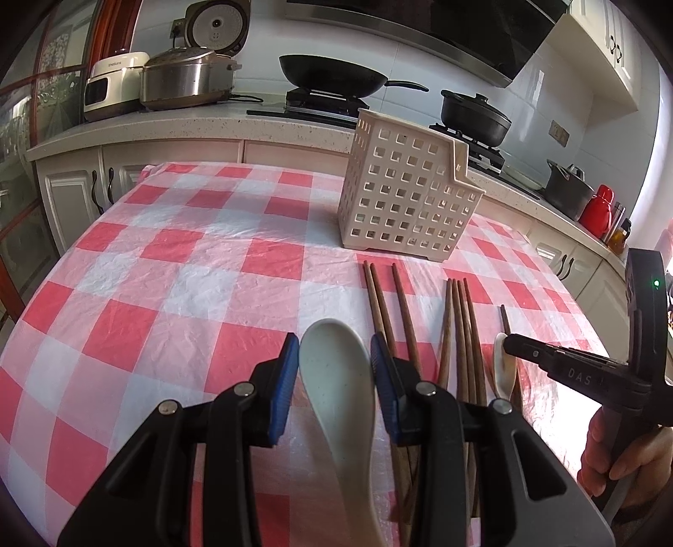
The spot at pixel 181,264 sits 215 millimeters from the camera.
The spot at pixel 225,378 and the spot at pixel 430,473 are 142 millimeters apart.
A straight line from the spot at pixel 281,57 to the spot at pixel 181,264 would be 623 millimeters long.
The distance between the lens and the spot at pixel 225,378 is 148 millimeters.
Of the spot at pixel 286,300 and the spot at pixel 281,57, the one sitting further away is the spot at pixel 281,57.
